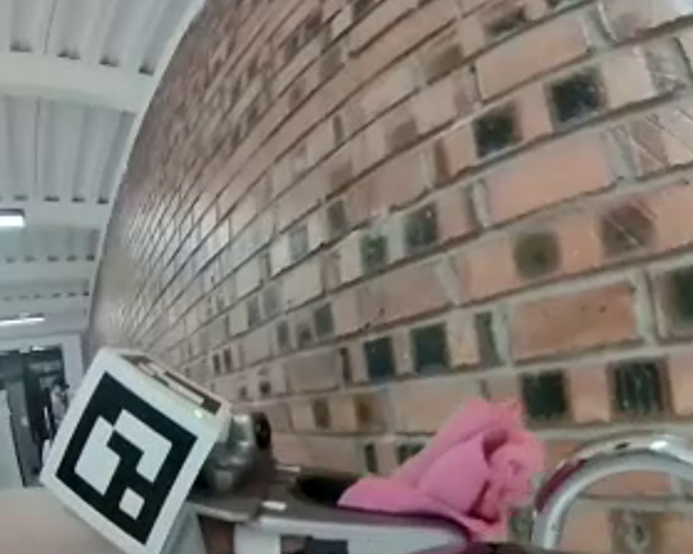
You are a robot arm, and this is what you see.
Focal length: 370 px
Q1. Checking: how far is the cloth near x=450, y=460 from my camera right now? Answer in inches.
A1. ~5.8 in

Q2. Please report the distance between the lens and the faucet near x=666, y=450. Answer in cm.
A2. ~12.5 cm

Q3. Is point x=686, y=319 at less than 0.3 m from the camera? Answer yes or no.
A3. yes

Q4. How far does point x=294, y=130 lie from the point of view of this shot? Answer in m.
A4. ~0.613 m

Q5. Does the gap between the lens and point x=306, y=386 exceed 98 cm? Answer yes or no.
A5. no

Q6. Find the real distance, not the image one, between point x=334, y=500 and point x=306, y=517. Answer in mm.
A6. ~51 mm

